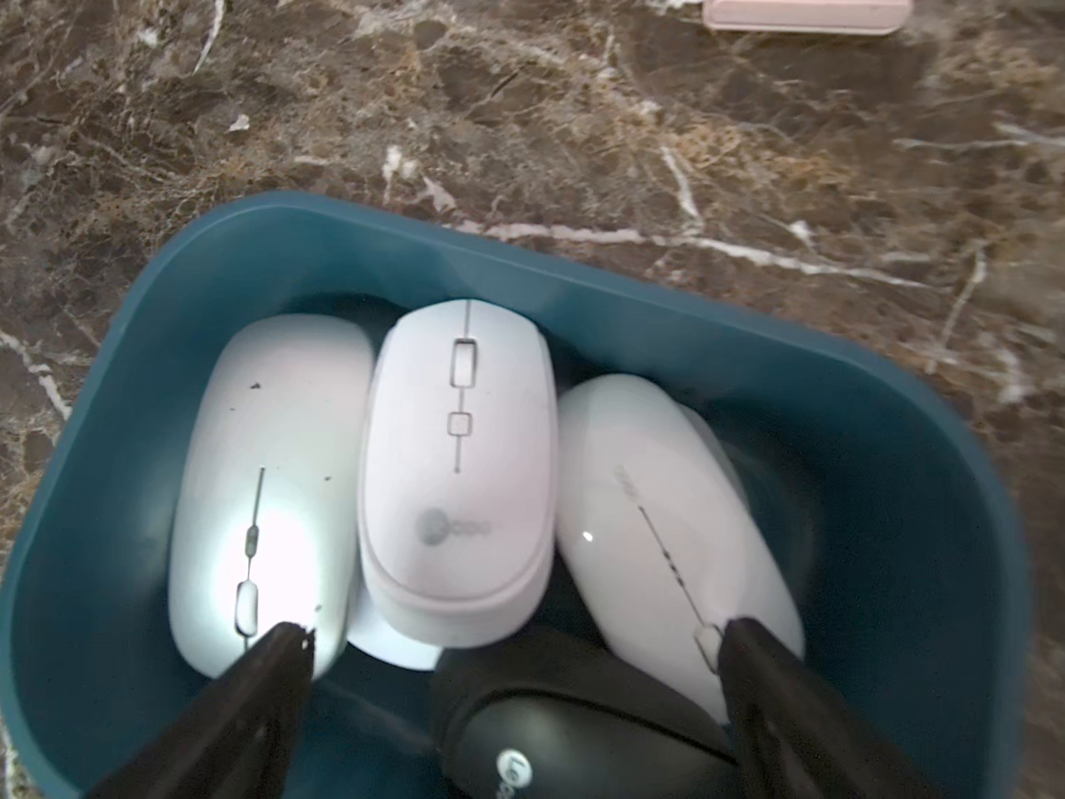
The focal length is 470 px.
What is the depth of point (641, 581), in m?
0.144
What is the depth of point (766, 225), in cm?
19.2
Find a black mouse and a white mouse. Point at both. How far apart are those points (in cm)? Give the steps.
Black mouse: pixel (552, 722), depth: about 12.6 cm
White mouse: pixel (664, 550), depth: about 14.3 cm
Offset across the image: about 5.2 cm
Depth offset = 14.3 - 12.6 = 1.7 cm
Straight-line distance = sqrt(offset across the image^2 + depth offset^2) = sqrt(5.2^2 + 1.7^2) = 5.5 cm
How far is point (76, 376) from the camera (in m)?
0.220
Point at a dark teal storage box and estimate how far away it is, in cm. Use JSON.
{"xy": [914, 588], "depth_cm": 12.9}
